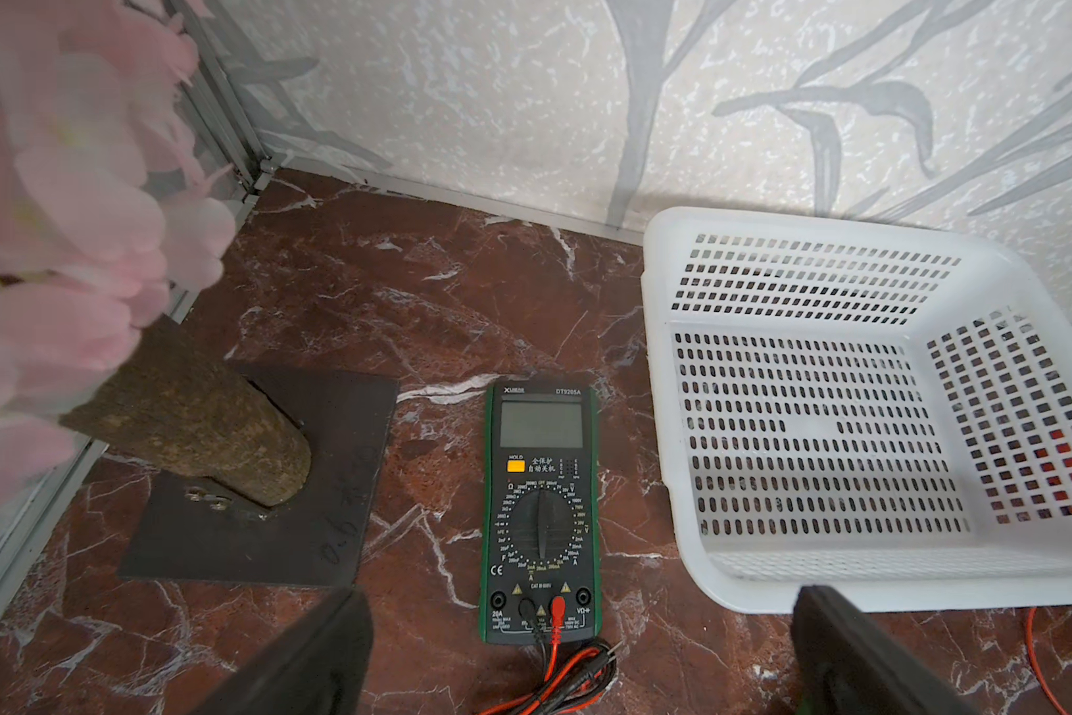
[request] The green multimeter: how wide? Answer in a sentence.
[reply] To fit around the green multimeter, the fingers should spread 7.7 cm.
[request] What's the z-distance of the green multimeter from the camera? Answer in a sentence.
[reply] As far as I can tell, the green multimeter is 29.7 cm from the camera.
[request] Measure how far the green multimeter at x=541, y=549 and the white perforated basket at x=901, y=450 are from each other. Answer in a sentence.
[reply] Taking depth into account, the green multimeter at x=541, y=549 and the white perforated basket at x=901, y=450 are 33.4 cm apart.
